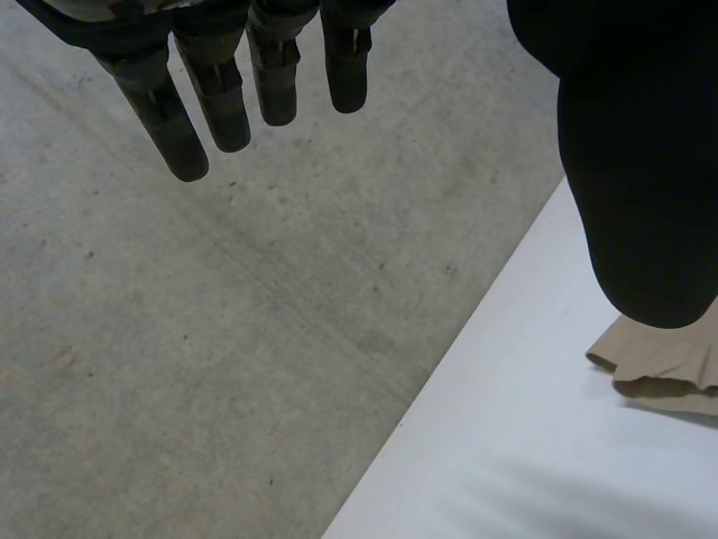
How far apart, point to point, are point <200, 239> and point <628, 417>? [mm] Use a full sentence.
As the crow flies, point <200, 239> to point <628, 417> is 559mm.
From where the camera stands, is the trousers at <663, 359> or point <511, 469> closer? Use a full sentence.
From the camera's viewpoint, the closer of the trousers at <663, 359> and point <511, 469> is the trousers at <663, 359>.
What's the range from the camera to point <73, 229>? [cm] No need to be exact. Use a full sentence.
The z-distance from the camera to point <73, 229> is 60cm.
